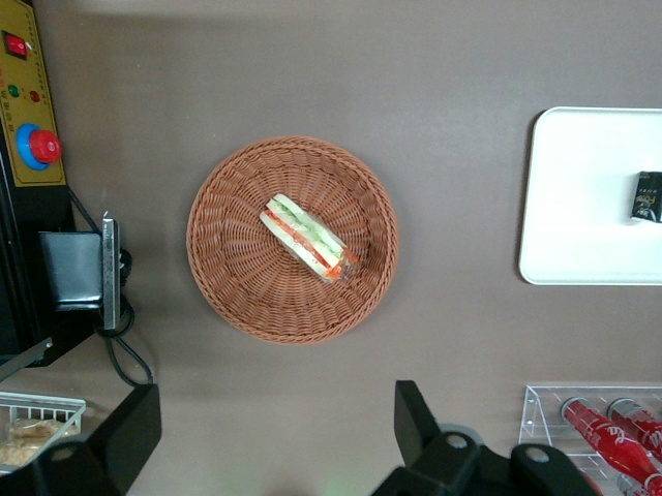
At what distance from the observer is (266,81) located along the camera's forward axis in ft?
1.861

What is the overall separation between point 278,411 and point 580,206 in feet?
1.911

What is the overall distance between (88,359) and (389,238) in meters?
0.519

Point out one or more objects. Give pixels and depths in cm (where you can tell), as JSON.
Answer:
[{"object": "cream tray", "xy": [579, 207], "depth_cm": 61.1}, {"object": "round reddish-brown wicker basket", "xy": [239, 284], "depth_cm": 60.7}, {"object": "small dark box", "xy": [649, 197]}, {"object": "sandwich", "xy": [308, 238], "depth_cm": 51.2}, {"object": "red button", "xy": [31, 145], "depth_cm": 50.4}]

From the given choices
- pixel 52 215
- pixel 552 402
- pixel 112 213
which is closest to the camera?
pixel 52 215

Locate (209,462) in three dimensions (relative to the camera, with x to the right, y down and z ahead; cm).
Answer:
(-21.4, 36.1, 68.7)

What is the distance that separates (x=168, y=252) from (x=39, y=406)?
13.03 inches

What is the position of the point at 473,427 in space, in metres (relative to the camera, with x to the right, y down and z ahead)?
(0.239, 0.299, 0.684)

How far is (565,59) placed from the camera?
56.9 cm

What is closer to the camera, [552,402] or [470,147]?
[470,147]

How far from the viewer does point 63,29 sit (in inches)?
21.59

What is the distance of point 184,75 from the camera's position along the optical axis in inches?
22.18

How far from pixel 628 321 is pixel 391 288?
0.395 meters

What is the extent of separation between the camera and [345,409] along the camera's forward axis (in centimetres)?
67.2

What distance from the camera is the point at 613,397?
67.6 cm

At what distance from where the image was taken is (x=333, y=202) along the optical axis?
0.587 m

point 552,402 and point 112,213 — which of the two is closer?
point 112,213

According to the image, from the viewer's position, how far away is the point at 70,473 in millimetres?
91
